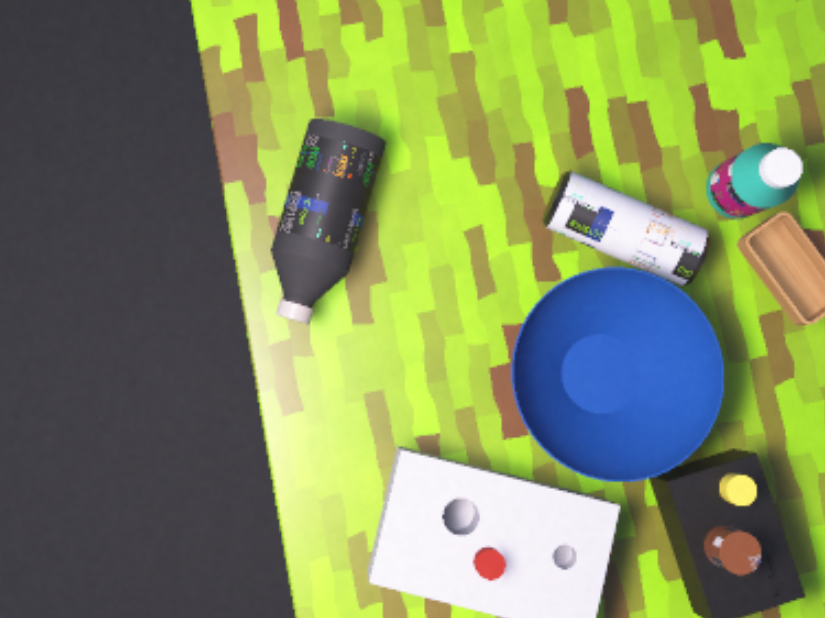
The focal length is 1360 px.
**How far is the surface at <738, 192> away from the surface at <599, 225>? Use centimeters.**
11 cm.

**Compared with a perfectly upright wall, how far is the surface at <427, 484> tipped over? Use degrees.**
90°.

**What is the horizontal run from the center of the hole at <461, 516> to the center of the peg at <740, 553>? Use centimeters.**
21 cm.

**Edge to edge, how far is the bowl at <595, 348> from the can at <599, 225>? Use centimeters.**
2 cm.

